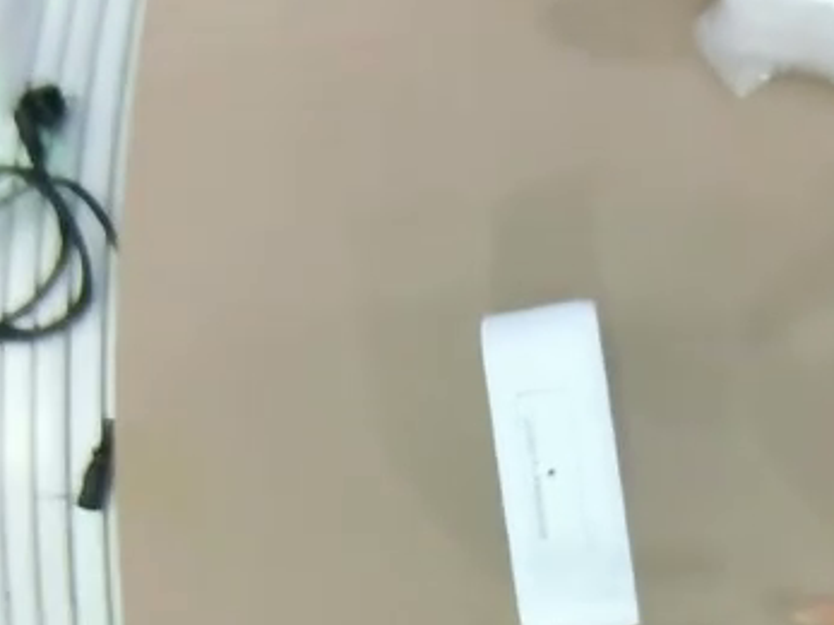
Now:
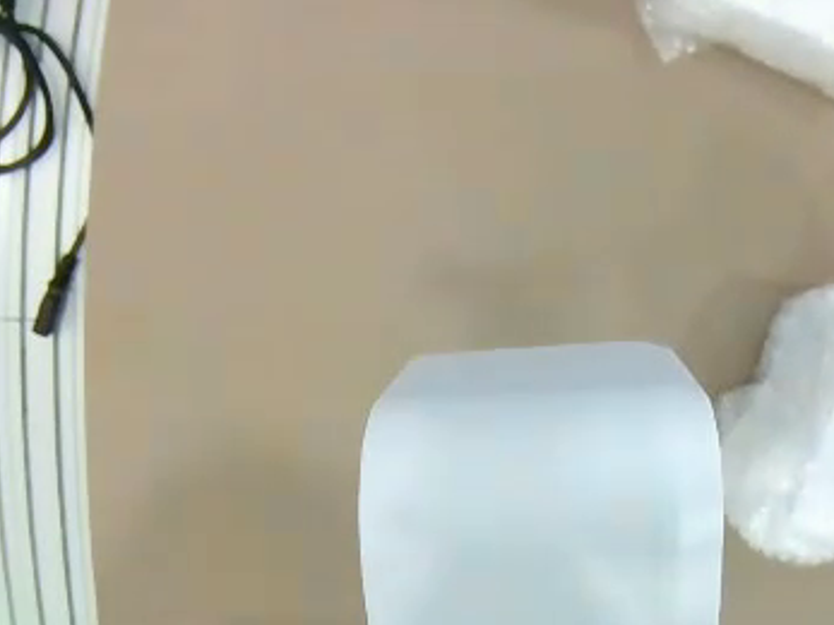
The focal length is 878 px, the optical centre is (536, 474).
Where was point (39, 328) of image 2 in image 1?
[85, 502]
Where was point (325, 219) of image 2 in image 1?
[383, 315]
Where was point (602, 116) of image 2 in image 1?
[683, 163]
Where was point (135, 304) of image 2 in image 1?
[171, 434]
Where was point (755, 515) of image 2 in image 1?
out of view
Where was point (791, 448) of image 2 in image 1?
out of view
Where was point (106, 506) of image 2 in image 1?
out of view
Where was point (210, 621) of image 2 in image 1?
out of view
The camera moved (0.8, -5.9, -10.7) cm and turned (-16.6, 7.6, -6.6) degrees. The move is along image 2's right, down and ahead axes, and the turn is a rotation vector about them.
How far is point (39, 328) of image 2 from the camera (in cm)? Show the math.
In image 1: (85, 502)
Lens distortion: too large to triangulate
Estimated depth ~ 57.1 cm
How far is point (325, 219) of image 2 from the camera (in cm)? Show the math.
In image 1: (383, 315)
Lens distortion: too large to triangulate
Estimated depth ~ 47.0 cm
